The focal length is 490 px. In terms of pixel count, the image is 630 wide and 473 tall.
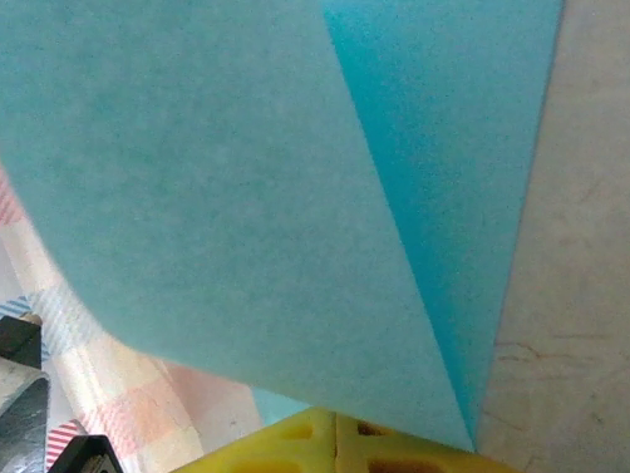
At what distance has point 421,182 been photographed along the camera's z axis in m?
0.062

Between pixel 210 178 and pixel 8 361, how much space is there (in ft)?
0.200

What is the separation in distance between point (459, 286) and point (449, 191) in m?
0.012

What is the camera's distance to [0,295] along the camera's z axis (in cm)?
58.3

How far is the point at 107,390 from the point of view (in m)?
0.318

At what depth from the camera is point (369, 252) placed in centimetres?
6.3

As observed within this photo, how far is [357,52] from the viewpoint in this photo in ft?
0.209

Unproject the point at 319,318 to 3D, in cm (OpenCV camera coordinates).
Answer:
(0.1, 1.1, 6.6)

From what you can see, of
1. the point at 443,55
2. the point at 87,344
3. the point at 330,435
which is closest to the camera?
the point at 443,55

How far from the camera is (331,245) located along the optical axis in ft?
0.207

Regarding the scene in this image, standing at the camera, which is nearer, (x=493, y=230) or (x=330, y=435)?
(x=493, y=230)

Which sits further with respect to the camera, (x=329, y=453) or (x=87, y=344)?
(x=87, y=344)

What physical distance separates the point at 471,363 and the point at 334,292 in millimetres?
20

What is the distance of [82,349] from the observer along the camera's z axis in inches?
13.48

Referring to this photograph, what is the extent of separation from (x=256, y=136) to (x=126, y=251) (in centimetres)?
2.4

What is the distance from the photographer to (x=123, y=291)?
0.068 m

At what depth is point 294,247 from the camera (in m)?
0.063

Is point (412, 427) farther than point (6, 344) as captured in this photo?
No

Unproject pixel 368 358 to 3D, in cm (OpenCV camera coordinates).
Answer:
(0.7, 1.7, 6.7)

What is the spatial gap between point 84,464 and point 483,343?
141mm

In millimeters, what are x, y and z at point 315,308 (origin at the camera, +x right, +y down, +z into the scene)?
(0, 10, 66)

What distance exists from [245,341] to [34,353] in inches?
2.27

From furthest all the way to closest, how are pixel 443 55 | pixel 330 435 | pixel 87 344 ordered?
1. pixel 87 344
2. pixel 330 435
3. pixel 443 55
